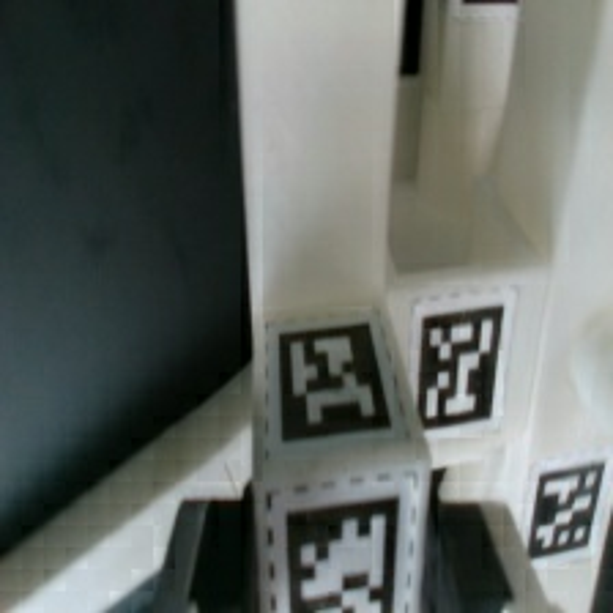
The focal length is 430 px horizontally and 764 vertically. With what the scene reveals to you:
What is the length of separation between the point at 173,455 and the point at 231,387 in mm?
33

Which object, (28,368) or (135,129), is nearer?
(135,129)

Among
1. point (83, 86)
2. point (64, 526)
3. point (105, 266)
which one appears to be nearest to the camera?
point (83, 86)

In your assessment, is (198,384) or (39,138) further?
(198,384)

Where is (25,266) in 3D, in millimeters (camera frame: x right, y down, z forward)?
(-127, -9, 194)

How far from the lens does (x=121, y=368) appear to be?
0.697 feet

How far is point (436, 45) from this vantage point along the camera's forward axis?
183 millimetres

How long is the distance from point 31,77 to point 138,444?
4.24 inches

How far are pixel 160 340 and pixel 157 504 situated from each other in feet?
0.143

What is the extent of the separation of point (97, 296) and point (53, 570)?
0.079 metres

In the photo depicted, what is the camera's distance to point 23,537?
23.2cm

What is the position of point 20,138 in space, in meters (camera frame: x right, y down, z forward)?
(-0.120, -0.038, 0.179)

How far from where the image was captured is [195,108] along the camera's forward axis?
0.602 feet

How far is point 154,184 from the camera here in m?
0.190

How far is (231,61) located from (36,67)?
7.7 centimetres

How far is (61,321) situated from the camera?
0.666ft

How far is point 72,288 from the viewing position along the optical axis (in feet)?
0.653

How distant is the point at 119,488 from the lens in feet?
0.714

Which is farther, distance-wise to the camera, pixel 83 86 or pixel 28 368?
pixel 28 368

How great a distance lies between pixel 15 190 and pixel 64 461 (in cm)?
8.2

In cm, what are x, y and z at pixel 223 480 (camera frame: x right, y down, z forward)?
(-4.1, 4.7, 20.2)

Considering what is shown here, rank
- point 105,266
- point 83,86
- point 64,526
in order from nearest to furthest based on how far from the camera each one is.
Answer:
point 83,86 → point 105,266 → point 64,526

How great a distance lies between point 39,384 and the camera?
8.27 inches
